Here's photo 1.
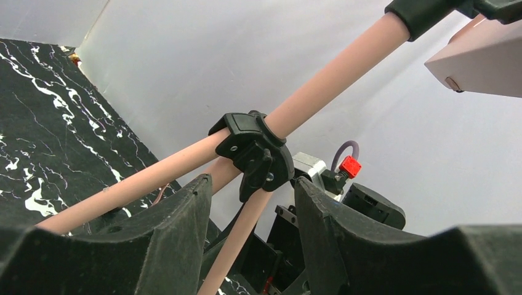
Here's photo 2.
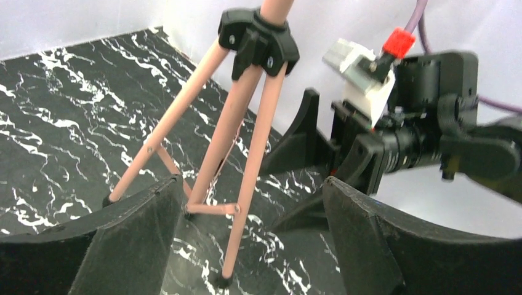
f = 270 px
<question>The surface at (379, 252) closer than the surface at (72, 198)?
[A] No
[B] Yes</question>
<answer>[B] Yes</answer>
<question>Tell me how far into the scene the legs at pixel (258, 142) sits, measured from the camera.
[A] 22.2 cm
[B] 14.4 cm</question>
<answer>[A] 22.2 cm</answer>
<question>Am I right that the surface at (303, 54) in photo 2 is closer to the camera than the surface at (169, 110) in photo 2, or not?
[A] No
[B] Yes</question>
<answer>[A] No</answer>
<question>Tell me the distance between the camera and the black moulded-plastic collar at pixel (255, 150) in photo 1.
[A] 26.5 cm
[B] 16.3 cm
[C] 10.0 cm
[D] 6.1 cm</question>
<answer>[B] 16.3 cm</answer>
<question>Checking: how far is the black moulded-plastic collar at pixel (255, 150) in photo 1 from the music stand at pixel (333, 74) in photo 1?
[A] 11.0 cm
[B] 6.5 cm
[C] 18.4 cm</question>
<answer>[B] 6.5 cm</answer>
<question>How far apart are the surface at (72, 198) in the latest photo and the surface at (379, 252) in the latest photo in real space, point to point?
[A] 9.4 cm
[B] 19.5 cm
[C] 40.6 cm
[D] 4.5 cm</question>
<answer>[C] 40.6 cm</answer>
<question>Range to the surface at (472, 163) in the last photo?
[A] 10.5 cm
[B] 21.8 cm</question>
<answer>[B] 21.8 cm</answer>
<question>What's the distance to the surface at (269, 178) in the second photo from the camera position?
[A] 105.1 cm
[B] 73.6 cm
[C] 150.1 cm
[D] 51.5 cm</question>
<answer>[D] 51.5 cm</answer>
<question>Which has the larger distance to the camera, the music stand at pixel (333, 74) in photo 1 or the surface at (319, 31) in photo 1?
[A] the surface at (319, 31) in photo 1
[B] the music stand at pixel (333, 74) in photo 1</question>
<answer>[A] the surface at (319, 31) in photo 1</answer>
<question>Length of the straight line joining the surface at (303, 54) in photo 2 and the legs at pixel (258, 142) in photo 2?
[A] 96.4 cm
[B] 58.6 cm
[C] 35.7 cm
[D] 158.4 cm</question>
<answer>[C] 35.7 cm</answer>
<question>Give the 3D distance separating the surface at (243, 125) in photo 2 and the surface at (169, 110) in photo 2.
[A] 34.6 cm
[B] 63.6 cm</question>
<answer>[A] 34.6 cm</answer>
